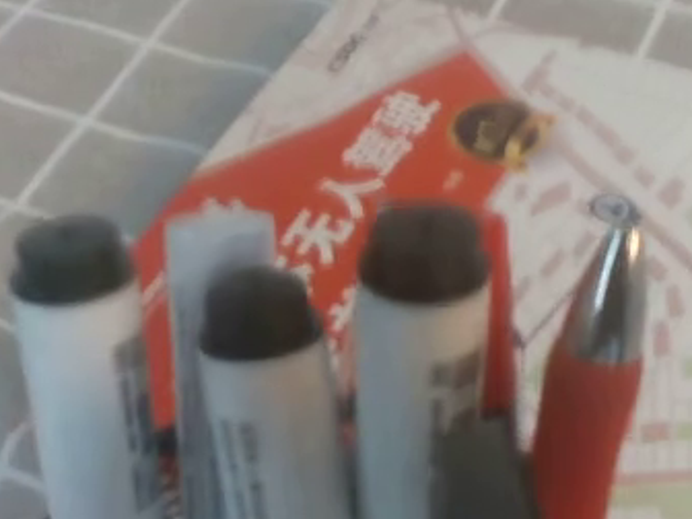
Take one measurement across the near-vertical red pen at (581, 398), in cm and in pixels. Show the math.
True size ~ 1.1 cm
Edge pixels: (543, 389), (633, 410)
Size in the image = sqrt((633 - 543)**2 + (410 - 389)**2) = 92 px
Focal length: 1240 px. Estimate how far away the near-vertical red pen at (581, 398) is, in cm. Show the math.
Distance = focal length * true size / size in the image = 1240 * 1.1 / 92 = 14.8 cm
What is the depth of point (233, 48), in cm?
40.6
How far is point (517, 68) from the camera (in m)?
0.36
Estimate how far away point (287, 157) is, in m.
0.35
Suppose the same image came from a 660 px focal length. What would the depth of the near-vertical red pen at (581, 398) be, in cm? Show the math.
Distance = focal length * true size / size in the image = 660 * 1.1 / 92 = 7.9 cm
